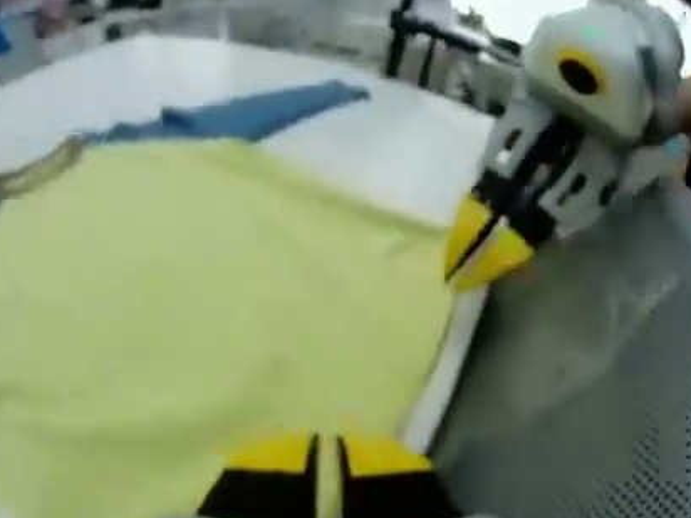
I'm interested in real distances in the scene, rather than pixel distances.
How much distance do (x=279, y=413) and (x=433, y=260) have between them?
0.533ft

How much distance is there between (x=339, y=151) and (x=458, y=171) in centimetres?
14.1

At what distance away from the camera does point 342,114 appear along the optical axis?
1.516 feet

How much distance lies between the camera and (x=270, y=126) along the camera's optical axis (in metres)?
0.39

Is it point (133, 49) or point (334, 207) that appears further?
point (133, 49)

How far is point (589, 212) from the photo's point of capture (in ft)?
0.52

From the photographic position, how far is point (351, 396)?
176mm

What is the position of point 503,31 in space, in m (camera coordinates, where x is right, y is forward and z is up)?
(1.747, 3.024, 2.498)

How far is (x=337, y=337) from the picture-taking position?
20.1cm

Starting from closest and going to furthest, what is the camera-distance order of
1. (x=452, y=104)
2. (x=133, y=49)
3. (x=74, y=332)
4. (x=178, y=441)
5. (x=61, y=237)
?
(x=178, y=441) → (x=74, y=332) → (x=61, y=237) → (x=452, y=104) → (x=133, y=49)

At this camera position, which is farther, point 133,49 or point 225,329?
point 133,49

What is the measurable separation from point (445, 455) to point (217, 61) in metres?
0.76

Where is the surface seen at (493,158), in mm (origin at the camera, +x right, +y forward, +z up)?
(87, 191, 60)

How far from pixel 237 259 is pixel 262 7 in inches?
137.20

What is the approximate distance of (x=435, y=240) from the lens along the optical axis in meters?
0.28

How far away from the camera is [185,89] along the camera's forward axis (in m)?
0.47

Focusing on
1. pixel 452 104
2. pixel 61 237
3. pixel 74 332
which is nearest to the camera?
pixel 74 332

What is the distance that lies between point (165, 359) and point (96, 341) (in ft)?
0.15

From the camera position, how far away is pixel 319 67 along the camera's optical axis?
65.8 cm

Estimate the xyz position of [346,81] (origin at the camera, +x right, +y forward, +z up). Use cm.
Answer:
(0.5, 60.4, 32.9)

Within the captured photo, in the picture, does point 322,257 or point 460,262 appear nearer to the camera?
point 460,262

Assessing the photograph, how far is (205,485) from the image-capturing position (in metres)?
0.12

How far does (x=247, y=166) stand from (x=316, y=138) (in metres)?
0.11
